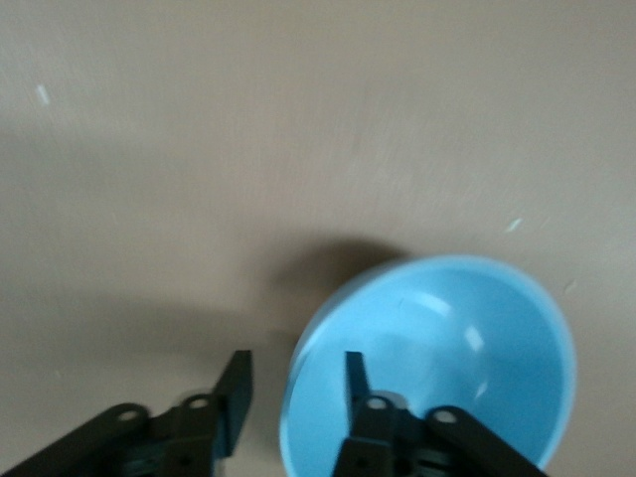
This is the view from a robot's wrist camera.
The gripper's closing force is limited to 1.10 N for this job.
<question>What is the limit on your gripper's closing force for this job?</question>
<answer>The closing force is limited to 1.10 N.</answer>
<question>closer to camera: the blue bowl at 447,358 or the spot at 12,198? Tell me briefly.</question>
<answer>The spot at 12,198, it seems.</answer>
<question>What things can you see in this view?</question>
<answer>I can see a light blue bowl on a plain beige-grey surface, along with my two black gripper fingers.</answer>
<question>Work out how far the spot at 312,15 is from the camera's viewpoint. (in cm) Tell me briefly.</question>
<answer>Estimated at 17.0cm.</answer>
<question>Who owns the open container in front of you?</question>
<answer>I can't tell from the photo.</answer>
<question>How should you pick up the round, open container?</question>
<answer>Place one finger inside and one outside the rim, then grip the wall gently and lift it slowly.</answer>
